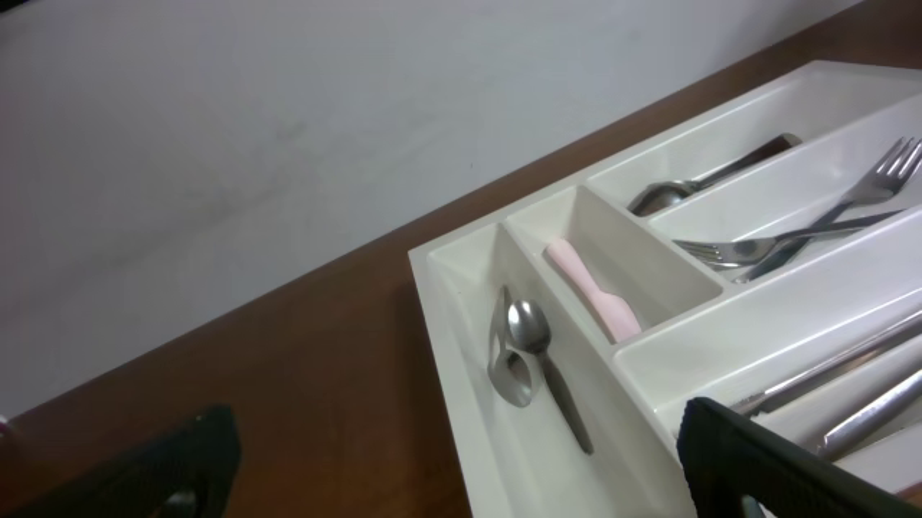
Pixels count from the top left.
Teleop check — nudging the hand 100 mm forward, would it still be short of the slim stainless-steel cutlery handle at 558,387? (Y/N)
Y
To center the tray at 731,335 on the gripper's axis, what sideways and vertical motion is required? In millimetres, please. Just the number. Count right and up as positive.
(151, -80)
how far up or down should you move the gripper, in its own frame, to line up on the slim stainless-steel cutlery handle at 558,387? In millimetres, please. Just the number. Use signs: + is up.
-138
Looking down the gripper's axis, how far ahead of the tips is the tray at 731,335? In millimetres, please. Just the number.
145
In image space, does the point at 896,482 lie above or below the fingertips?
below
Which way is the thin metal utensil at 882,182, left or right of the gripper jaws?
right
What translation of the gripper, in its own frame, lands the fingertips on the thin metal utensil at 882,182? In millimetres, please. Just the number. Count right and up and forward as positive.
(309, -26, 261)
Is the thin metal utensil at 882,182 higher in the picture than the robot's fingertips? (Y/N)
Y
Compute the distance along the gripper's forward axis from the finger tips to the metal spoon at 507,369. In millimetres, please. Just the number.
192
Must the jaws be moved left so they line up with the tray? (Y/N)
N
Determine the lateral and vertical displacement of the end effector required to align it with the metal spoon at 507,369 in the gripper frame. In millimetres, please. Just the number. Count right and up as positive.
(32, -142)
